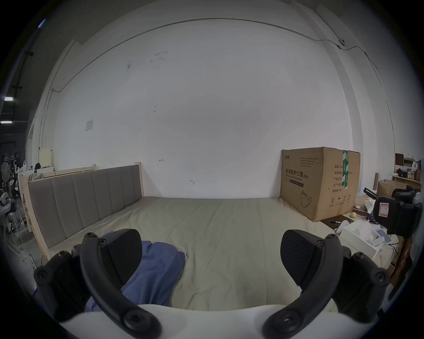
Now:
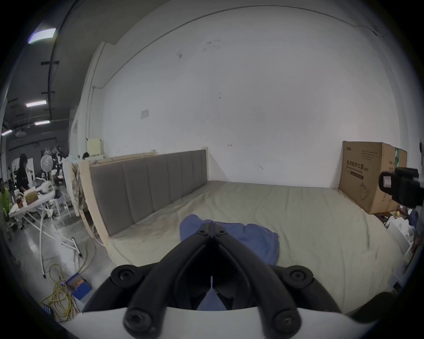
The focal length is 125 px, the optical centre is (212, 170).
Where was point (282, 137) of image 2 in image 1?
[213, 150]
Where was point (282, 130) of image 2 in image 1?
[213, 143]
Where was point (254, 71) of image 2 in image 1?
[191, 84]
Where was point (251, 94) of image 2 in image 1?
[184, 107]
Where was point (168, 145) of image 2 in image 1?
[107, 159]
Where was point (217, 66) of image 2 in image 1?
[158, 79]
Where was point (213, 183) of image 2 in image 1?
[147, 199]
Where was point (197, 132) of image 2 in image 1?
[132, 147]
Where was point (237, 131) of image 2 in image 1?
[168, 146]
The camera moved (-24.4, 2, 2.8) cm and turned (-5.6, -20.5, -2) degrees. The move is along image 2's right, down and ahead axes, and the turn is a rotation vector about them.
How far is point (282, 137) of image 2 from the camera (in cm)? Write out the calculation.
In image 1: (213, 150)
Lens distortion: too large to triangulate
Estimated depth ~ 107.1 cm
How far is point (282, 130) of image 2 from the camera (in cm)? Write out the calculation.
In image 1: (213, 143)
Lens distortion: too large to triangulate
Estimated depth ~ 106.0 cm
